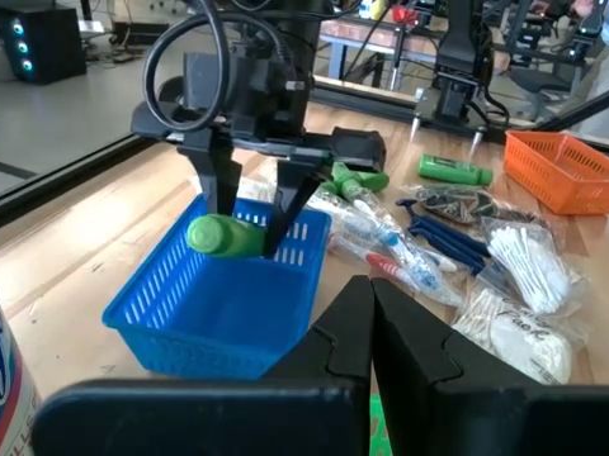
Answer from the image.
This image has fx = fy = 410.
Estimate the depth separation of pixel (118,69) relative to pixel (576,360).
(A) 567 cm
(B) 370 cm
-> B
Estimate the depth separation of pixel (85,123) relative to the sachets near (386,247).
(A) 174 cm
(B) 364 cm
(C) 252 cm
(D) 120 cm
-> C
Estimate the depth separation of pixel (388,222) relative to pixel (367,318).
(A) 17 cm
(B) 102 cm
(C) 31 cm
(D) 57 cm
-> C
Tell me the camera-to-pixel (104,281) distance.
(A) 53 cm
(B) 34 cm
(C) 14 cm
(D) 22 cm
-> B
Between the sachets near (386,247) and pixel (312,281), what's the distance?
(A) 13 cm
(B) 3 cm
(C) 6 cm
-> A
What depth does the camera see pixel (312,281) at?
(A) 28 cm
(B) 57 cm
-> A
